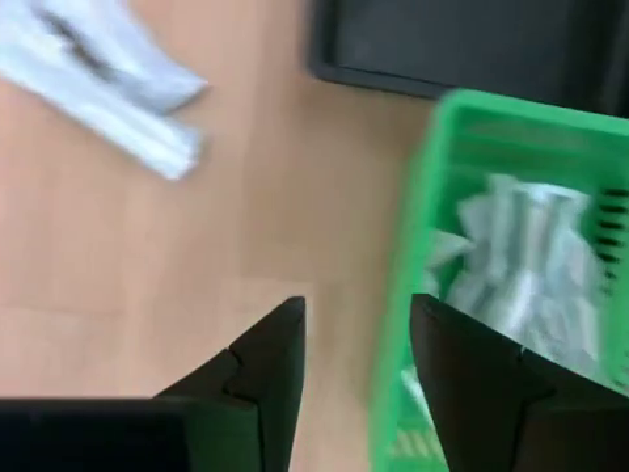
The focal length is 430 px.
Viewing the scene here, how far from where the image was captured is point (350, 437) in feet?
0.640

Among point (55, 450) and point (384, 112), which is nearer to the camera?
point (55, 450)

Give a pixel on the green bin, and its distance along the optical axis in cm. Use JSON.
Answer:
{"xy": [628, 144], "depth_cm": 13.9}

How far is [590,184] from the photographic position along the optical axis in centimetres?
18.4

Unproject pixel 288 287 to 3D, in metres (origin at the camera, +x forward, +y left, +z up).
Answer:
(0.181, 0.011, -0.022)

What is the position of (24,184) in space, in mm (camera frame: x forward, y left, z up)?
(163, 112, 20)

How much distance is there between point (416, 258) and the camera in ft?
0.425

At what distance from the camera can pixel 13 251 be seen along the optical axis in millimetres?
166

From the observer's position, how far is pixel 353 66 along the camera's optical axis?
16.9 cm

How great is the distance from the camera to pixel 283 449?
7.6 centimetres

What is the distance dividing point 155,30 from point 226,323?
0.119 m

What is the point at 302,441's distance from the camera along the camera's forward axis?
0.632 feet

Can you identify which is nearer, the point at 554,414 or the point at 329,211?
the point at 554,414

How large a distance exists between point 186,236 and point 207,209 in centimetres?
1.4

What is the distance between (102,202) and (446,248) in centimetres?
13.8

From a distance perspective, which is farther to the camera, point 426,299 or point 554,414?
point 426,299

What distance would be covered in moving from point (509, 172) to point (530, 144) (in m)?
0.031

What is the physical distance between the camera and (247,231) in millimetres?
176
